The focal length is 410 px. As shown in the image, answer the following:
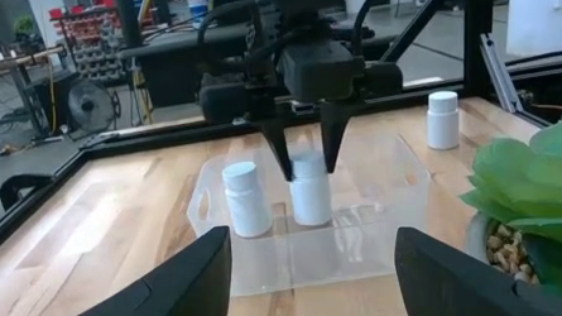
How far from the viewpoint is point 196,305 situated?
7.3cm

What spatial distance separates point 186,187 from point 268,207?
0.229 m

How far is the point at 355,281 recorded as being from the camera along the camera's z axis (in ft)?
1.153

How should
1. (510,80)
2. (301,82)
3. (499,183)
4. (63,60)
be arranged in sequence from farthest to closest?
(63,60), (510,80), (301,82), (499,183)

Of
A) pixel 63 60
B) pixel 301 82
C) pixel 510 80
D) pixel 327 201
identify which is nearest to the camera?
pixel 301 82

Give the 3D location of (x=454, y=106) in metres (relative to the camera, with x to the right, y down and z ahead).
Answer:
(0.262, -0.077, 0.624)

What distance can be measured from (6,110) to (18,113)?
0.196 meters

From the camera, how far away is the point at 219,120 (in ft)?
1.158

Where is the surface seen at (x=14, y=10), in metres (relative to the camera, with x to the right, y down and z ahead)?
(-2.543, -1.402, 3.895)

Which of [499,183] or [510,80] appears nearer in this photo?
[499,183]

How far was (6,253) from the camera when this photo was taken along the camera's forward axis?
0.527 m

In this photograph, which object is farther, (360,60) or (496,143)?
(360,60)

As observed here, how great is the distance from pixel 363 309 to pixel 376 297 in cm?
1.7

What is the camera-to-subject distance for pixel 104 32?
12.364 feet

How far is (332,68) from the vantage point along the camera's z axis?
30.8cm

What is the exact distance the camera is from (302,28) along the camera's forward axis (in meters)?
0.342

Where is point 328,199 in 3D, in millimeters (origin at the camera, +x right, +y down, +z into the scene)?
(50, 43, 423)

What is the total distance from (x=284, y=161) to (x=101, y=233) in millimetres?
291

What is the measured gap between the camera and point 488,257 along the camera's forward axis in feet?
0.579

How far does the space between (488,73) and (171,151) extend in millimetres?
664

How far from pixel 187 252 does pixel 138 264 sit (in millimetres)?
402

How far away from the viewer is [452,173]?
55.2cm

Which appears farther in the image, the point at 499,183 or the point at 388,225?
the point at 388,225
